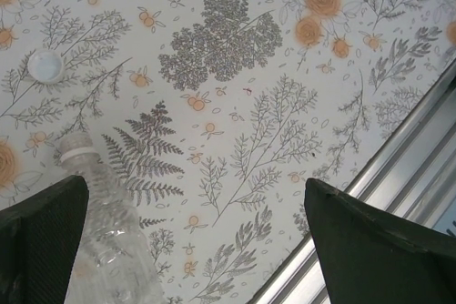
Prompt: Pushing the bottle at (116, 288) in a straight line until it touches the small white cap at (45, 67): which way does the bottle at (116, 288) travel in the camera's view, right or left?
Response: left

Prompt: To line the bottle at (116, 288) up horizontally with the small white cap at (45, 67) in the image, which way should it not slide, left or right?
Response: right

